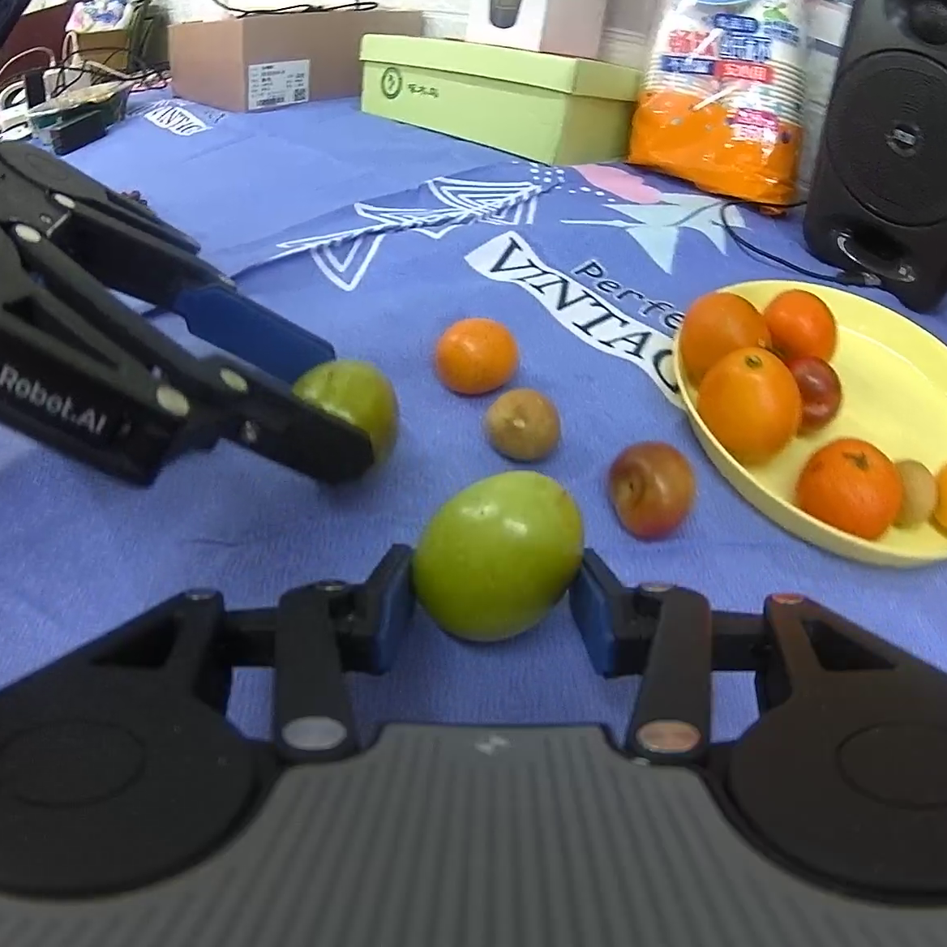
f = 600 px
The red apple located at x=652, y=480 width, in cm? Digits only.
2.8
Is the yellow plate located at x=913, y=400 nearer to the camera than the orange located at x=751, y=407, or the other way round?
orange
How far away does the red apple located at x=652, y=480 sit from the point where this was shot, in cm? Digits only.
18.5
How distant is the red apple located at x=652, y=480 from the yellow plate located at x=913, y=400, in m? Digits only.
0.186
